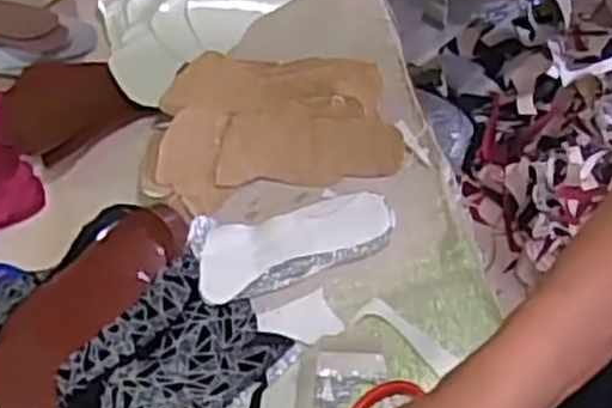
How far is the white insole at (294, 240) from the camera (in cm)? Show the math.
Edges: (197, 270), (393, 214)
Real span ≈ 17.6 cm
Span in pixels = √((393 - 197)² + (270 - 214)²) = 204 px
Focal length ≈ 870 px
Depth = focal length × real span / span in pixels = 870 × 17.6 / 204 = 75.1 cm
